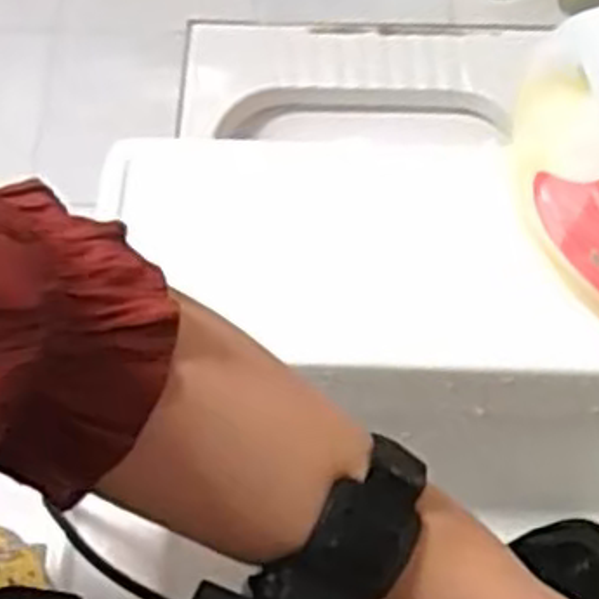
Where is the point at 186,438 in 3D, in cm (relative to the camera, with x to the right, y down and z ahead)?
(-3.7, 4.6, 35.8)

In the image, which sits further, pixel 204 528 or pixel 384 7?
pixel 384 7

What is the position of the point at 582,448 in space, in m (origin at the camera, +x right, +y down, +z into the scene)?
(0.156, 0.082, 0.584)

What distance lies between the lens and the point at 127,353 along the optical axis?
34.4 centimetres

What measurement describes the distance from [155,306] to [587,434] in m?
0.314

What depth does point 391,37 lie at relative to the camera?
164.2 centimetres

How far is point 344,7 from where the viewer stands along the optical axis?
169.2cm

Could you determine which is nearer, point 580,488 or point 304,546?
point 304,546

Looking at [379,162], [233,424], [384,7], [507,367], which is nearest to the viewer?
[233,424]

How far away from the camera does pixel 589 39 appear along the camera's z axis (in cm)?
47.0

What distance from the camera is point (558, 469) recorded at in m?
0.602

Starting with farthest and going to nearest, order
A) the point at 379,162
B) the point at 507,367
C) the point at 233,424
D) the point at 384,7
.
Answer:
the point at 384,7
the point at 379,162
the point at 507,367
the point at 233,424

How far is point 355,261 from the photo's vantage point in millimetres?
589

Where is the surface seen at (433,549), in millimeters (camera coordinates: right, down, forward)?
(48, 90, 384)

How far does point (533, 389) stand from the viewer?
21.65 inches

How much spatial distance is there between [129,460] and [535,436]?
0.922 ft

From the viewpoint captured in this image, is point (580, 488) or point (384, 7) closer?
point (580, 488)

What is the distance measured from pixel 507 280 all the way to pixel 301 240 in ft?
0.385

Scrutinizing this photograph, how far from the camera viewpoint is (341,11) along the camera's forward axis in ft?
5.549

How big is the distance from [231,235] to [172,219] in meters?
0.035

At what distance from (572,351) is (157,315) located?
0.267 metres

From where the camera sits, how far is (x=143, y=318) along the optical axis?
0.342 m
